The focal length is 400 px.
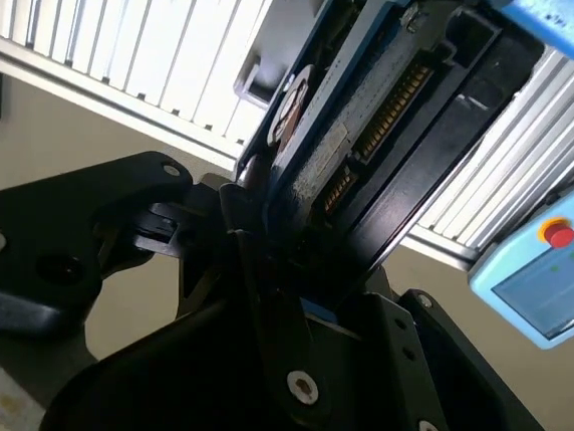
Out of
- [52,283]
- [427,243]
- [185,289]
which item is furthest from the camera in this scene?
[427,243]

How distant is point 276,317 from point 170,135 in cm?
42.1

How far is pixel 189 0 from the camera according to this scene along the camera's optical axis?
1.281 feet

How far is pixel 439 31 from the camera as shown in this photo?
83 mm

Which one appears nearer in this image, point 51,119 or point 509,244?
point 509,244

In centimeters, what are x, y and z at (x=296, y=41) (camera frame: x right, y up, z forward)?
(1.0, 17.7, 40.4)

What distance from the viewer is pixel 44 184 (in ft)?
0.25

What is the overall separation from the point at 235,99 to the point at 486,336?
175.2 centimetres

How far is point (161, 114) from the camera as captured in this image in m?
0.45

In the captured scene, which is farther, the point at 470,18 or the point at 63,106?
the point at 63,106

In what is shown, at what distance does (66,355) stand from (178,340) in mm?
17

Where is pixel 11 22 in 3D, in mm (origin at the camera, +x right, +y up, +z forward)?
(-281, 197, 396)

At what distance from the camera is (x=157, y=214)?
0.10m

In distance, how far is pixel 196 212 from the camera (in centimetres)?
10.3

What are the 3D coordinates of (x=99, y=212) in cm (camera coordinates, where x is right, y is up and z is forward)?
(-3.8, 0.1, 7.9)

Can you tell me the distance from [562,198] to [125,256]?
21.08 inches

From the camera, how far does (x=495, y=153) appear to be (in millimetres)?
483

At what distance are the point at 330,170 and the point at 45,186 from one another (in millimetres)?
65

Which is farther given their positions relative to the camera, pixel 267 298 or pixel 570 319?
pixel 570 319

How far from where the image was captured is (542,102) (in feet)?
1.49

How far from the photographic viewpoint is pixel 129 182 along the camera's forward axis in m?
0.09

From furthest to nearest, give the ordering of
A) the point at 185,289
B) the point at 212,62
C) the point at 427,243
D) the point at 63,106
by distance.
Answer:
the point at 63,106, the point at 427,243, the point at 212,62, the point at 185,289

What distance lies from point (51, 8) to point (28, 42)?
48 millimetres
